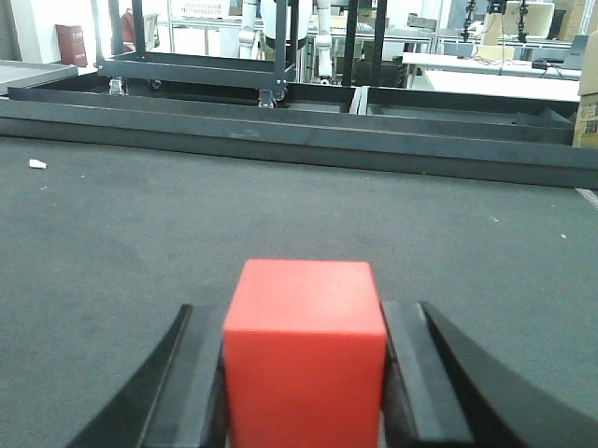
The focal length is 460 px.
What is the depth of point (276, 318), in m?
0.093
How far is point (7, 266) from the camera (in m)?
0.569
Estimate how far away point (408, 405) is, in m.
0.103
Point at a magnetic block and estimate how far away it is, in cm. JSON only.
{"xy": [306, 330], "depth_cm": 9.0}
